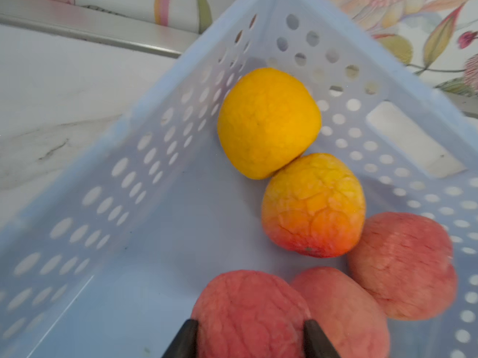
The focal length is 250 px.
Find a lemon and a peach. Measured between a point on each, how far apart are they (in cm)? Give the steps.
Lemon: at (270, 120), depth ≈ 12.9 cm
Peach: at (398, 260), depth ≈ 14.4 cm
Difference in the image plane ≈ 10.6 cm
Depth difference = 14.4 - 12.9 = 1.5 cm
Total distance = √(difference in the image plane² + depth difference²) = √(10.6² + 1.5²) = 10.7 cm
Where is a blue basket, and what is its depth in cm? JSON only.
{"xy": [145, 220], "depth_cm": 15.3}
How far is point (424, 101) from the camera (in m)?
0.136
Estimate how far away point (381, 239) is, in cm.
15.4
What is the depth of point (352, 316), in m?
0.122
